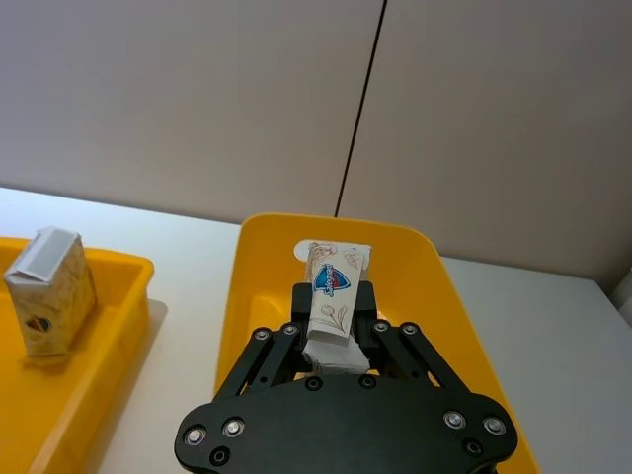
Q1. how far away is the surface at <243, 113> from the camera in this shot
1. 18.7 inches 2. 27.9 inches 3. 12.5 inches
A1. 1

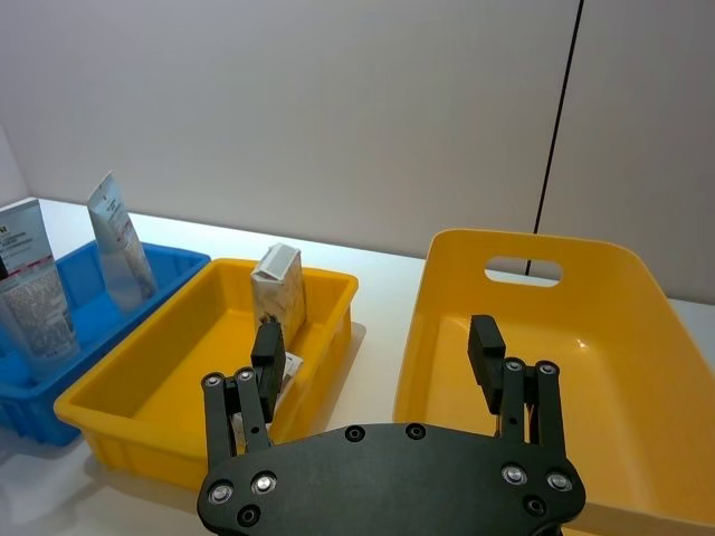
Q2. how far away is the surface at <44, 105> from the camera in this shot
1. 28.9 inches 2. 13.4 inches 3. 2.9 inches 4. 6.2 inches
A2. 1

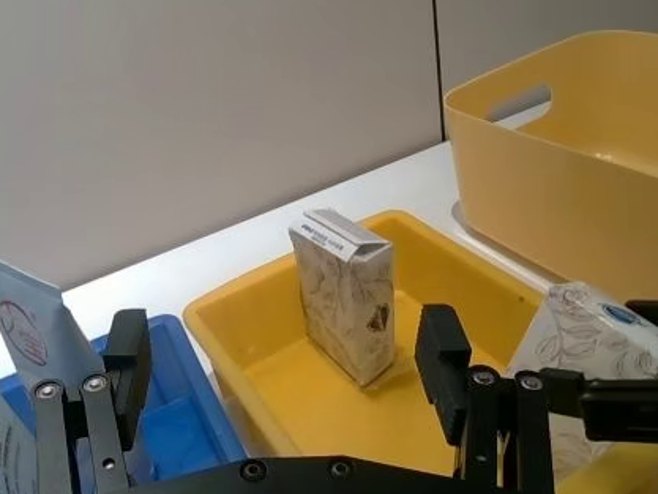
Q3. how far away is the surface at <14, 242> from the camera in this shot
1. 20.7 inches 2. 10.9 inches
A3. 1

